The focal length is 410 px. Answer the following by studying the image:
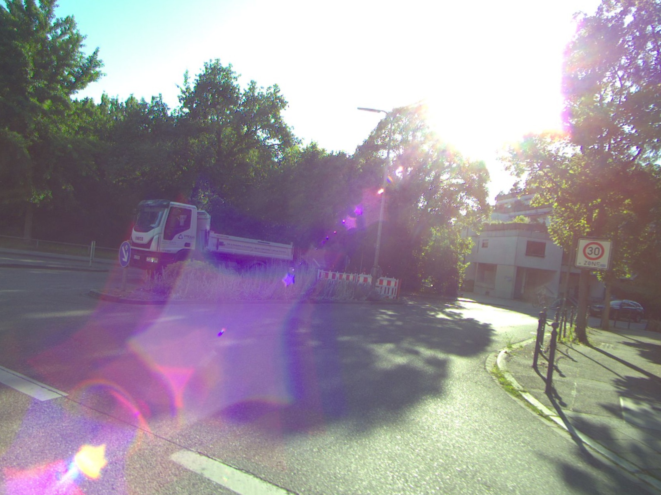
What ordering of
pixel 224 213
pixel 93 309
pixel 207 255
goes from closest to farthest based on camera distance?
pixel 93 309
pixel 207 255
pixel 224 213

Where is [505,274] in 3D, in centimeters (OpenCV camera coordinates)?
(1738, 263, 4171)

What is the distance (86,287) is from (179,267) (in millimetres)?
2481

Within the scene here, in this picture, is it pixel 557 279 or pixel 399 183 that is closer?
pixel 399 183

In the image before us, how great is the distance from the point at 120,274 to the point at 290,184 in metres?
11.7

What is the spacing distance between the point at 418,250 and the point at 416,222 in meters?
3.11

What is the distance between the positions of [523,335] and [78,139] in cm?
2631

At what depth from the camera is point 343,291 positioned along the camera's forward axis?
643 inches

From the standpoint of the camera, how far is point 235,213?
25393 mm

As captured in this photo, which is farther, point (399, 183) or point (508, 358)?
point (399, 183)

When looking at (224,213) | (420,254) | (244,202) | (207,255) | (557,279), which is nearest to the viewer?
(207,255)

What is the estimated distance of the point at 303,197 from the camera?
81.4ft

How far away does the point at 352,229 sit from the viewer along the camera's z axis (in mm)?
26163

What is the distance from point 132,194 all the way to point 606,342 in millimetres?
27064

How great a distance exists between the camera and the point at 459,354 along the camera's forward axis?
872 cm

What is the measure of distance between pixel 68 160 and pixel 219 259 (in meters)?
16.0

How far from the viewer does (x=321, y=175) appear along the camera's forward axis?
85.0ft

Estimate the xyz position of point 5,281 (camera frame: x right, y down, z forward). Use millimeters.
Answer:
(-8007, 820, 9587)

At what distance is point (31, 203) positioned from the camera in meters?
21.5

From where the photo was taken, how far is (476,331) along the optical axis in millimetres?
13558

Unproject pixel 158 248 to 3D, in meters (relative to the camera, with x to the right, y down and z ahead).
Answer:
(-5.73, 0.05, 13.21)

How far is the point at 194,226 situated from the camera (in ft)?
46.4

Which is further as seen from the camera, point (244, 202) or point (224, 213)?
point (244, 202)
